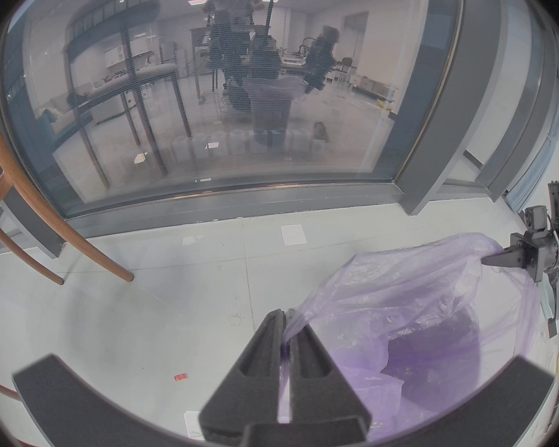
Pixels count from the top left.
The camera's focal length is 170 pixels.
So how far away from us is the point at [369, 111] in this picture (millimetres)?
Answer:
Maybe 420 millimetres.
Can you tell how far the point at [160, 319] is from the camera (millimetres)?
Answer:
Depth: 313 millimetres.
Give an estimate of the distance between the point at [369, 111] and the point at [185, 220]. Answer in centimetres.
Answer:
Around 65.8 centimetres.
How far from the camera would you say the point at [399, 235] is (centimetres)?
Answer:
Close to 53.8 centimetres.
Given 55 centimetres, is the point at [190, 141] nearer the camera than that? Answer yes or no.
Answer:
yes
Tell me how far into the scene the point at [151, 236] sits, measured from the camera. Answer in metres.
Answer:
The depth is 0.454 metres.
